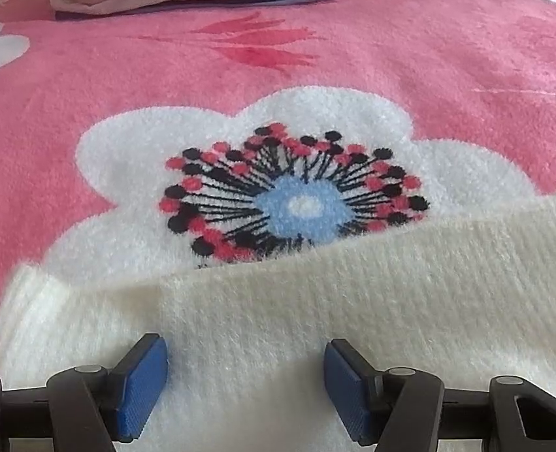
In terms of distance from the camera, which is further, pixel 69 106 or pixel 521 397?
pixel 69 106

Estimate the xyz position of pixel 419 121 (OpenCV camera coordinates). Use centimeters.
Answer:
(8.6, -6.3, 28.4)

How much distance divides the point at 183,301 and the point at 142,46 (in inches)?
10.96

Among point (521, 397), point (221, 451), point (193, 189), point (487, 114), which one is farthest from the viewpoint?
point (487, 114)

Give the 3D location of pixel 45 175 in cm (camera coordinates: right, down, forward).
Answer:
(-12.4, -2.8, 24.0)

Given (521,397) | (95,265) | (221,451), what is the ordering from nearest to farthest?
(521,397), (221,451), (95,265)

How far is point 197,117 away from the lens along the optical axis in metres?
0.282

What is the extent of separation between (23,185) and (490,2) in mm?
499

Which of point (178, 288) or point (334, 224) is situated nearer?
point (178, 288)

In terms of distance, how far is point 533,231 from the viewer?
183 mm

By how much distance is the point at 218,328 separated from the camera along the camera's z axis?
0.509ft

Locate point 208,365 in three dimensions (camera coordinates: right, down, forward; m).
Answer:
(-0.021, 0.044, 0.148)

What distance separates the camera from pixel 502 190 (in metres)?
0.235

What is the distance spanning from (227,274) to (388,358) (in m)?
0.061

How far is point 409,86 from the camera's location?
12.52 inches

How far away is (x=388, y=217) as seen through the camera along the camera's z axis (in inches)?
8.76

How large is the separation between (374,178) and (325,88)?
9.8 centimetres

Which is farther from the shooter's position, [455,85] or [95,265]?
[455,85]

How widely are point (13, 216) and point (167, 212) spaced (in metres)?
0.080

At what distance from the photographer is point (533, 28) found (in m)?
0.418

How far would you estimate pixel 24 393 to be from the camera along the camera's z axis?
0.085 m

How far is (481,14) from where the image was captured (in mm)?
438

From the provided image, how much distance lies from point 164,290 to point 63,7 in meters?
0.404
